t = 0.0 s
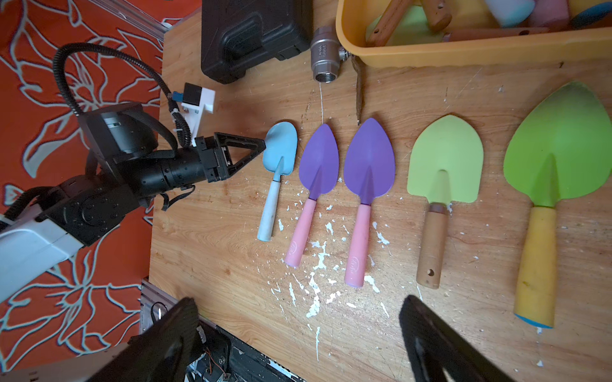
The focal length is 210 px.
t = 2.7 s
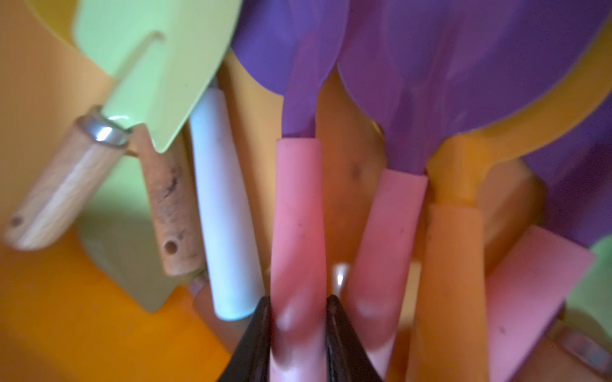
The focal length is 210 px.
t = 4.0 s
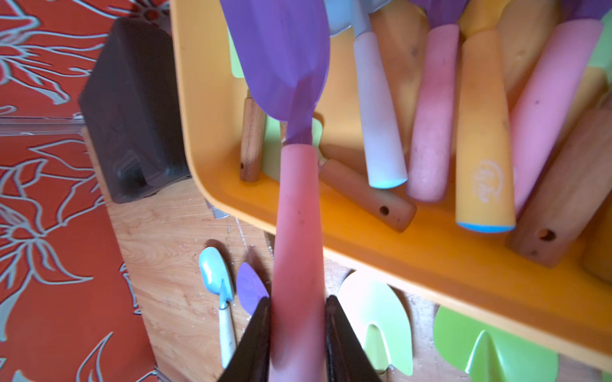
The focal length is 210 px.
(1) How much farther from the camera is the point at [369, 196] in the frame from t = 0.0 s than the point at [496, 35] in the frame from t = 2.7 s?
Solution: 24 centimetres
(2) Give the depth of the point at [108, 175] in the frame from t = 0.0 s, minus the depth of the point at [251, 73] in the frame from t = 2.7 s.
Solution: 18 centimetres
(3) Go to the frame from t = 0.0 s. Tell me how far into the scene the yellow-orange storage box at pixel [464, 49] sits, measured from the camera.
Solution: Approximately 20 centimetres
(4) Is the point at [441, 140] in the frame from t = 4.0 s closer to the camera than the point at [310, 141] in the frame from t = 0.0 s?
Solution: Yes
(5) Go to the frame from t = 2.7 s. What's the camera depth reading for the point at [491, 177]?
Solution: Approximately 9 centimetres
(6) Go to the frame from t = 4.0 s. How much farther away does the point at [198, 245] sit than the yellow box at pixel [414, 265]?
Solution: Approximately 25 centimetres
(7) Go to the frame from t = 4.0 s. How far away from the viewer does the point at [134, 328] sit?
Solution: Approximately 67 centimetres
